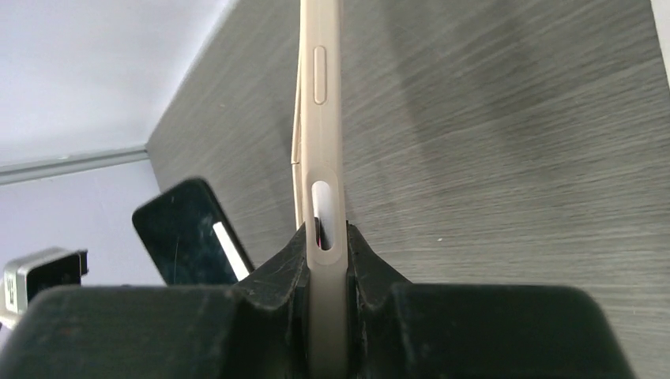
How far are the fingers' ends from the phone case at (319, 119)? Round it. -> 0.06 metres.
